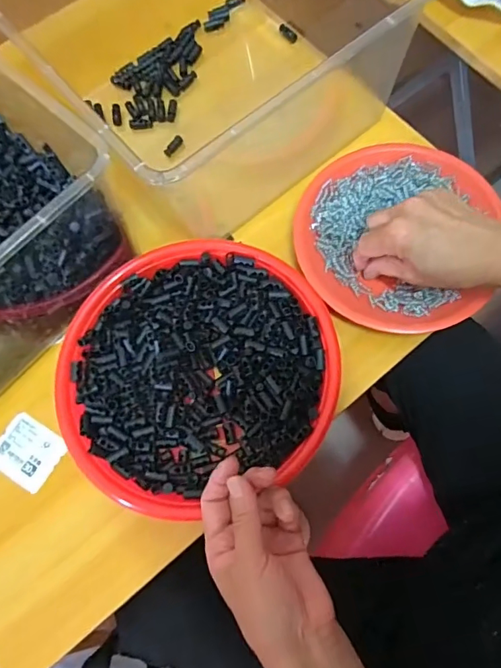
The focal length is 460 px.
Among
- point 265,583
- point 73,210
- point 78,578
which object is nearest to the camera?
point 265,583

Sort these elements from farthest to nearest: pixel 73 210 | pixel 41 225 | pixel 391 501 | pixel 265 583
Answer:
pixel 391 501 > pixel 73 210 > pixel 41 225 > pixel 265 583

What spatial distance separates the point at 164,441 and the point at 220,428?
48mm

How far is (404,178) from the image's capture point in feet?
1.46

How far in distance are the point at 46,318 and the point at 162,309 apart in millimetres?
100

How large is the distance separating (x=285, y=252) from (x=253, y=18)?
1.047 ft

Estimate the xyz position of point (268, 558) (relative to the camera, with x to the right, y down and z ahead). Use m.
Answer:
(0.012, 0.149, 0.305)

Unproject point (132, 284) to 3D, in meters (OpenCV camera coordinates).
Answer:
(-0.109, -0.046, 0.444)

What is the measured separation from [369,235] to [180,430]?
230 millimetres

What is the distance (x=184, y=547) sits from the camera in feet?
1.27

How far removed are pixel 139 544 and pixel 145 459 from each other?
0.230 feet

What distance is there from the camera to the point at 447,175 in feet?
1.46

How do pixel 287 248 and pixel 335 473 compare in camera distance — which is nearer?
pixel 287 248

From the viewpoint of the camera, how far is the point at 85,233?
42.7 cm

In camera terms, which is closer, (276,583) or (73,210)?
(276,583)

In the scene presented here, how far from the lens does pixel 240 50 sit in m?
0.55

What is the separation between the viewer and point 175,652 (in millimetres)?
416

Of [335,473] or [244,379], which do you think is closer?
[244,379]

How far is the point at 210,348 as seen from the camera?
1.396ft

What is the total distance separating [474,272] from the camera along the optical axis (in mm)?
341

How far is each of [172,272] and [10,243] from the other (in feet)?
0.48

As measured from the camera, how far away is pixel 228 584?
31.0 cm

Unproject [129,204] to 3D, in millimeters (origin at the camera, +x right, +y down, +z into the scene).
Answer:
(-123, -134, 491)
